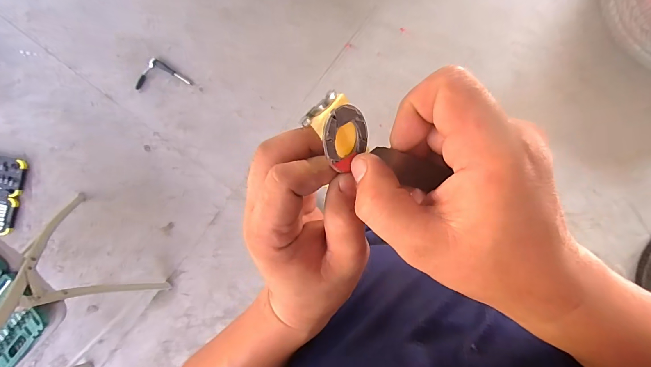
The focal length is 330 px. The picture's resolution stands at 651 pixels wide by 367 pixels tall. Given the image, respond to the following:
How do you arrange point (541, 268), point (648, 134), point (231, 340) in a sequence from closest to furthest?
point (541, 268)
point (231, 340)
point (648, 134)

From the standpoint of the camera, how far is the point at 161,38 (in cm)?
142.8

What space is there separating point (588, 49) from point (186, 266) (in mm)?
1878

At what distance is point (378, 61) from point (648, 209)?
1237mm

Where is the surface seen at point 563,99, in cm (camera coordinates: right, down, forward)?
(94.7, -33.1, 130.2)

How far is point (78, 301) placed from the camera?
4.560ft

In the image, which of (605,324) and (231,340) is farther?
(231,340)

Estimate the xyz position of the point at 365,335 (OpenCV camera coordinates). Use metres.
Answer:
(0.029, 0.110, 0.237)

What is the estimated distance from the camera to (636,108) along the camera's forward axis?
126.3 cm

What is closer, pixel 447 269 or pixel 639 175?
pixel 447 269

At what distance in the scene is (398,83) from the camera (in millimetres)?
1369

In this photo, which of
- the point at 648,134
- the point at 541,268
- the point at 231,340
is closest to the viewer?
the point at 541,268

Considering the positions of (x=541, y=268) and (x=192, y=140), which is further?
(x=192, y=140)

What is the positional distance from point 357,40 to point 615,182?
1.193 meters

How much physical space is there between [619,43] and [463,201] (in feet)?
5.534

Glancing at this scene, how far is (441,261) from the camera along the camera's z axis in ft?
0.535

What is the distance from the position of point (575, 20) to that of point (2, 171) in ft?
8.031

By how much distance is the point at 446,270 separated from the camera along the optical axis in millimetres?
164

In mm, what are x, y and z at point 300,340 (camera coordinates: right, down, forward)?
(-18, 116, 242)

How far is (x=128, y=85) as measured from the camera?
1379mm

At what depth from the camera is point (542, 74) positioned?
1.297 metres

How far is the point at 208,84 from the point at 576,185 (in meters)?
1.593

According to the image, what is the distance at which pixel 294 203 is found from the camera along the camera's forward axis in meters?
0.192
